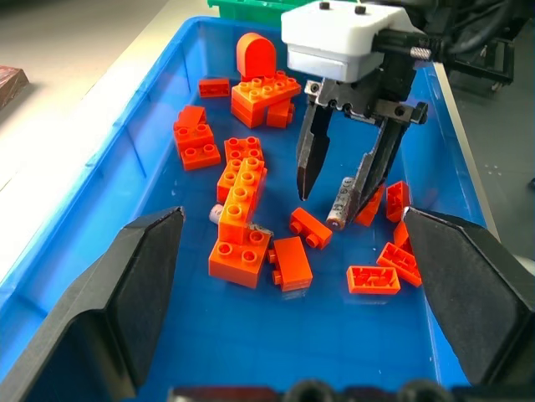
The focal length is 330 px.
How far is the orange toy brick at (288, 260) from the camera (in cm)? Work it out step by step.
True size ≈ 3.1 cm
Edge pixels: (284, 239), (295, 289)
Size in pixels = √((295 - 284)² + (289 - 239)²) = 51 px
Distance from the camera = focal length · true size / size in pixels = 330 · 3.1 / 51 = 20.1 cm
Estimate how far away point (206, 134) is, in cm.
26.4
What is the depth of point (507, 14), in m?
0.15
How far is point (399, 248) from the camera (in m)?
0.22
